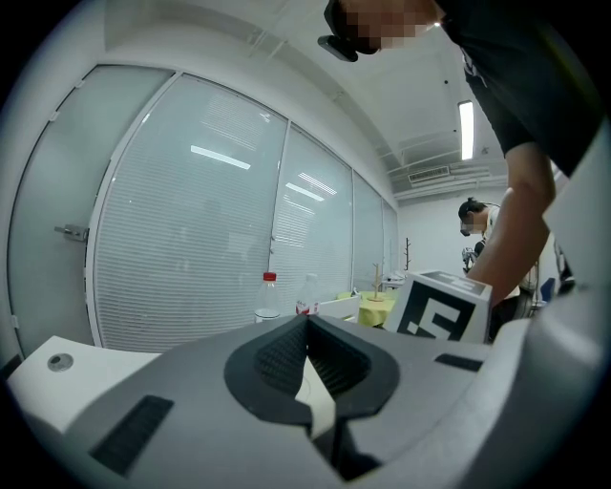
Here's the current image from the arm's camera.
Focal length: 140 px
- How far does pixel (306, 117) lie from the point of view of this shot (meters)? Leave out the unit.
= 1.431
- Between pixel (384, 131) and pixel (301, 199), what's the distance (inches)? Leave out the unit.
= 98.8
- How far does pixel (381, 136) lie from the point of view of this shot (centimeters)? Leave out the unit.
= 239.8
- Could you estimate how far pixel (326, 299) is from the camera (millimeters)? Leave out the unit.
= 1425
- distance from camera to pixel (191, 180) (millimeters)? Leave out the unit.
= 718
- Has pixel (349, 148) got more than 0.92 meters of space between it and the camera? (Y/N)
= Y.
